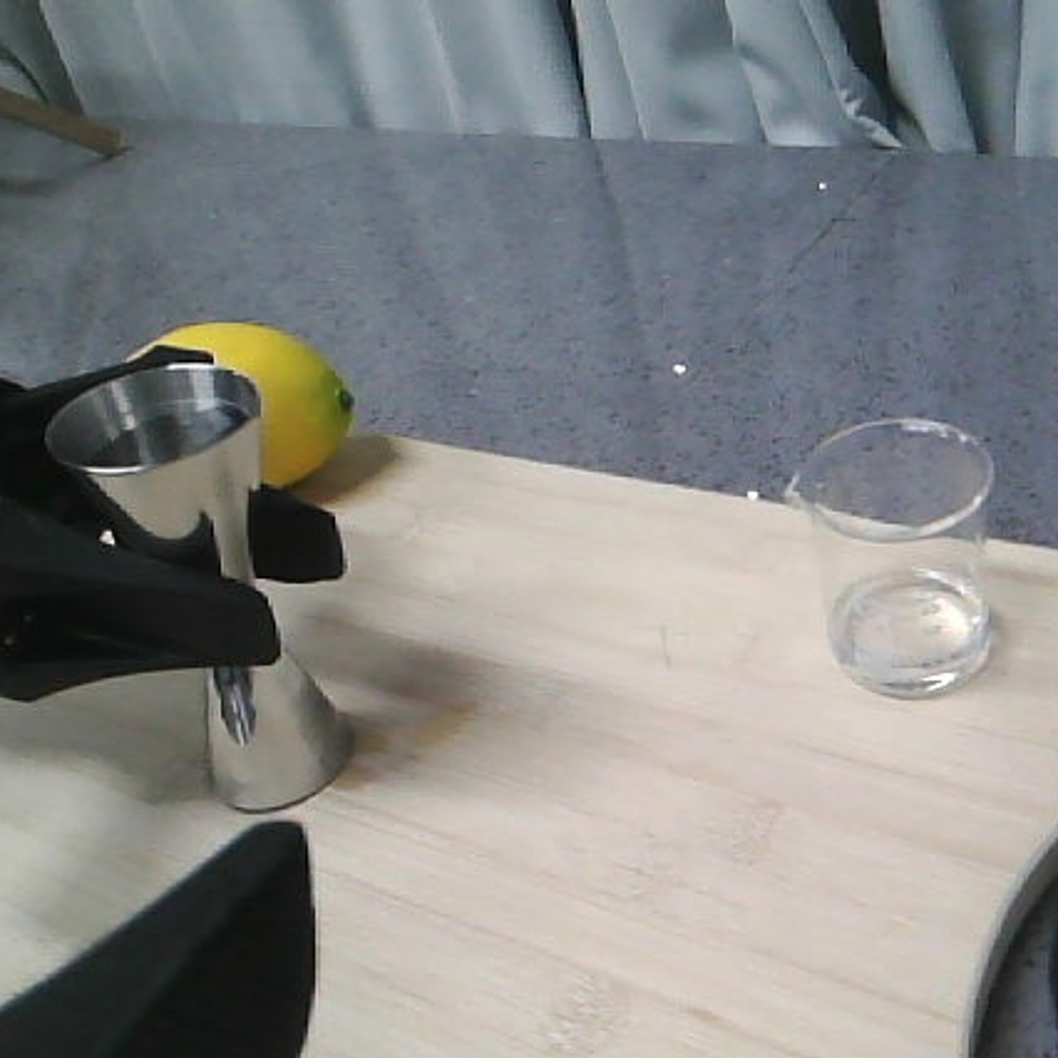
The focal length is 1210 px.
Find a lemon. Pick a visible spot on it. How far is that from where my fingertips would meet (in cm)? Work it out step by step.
Where the fingertips would meet: pixel (709, 900), depth ≈ 11.7 cm
Lemon: pixel (309, 403), depth ≈ 43.1 cm
Ahead = object depth - fingertip depth = 43.1 - 11.7 = 31.4 cm
Right of the fingertips ≈ -14.0 cm
Down from the fingertips ≈ -9.1 cm
Straight-line distance = √(ahead² + right² + down²) = √(31.4² + (-14.0)² + (-9.1)²) = 35.6 cm
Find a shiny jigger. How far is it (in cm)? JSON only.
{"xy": [165, 440], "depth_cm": 29.9}
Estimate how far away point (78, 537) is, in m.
0.289
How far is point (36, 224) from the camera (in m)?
0.804
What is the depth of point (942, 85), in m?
0.629
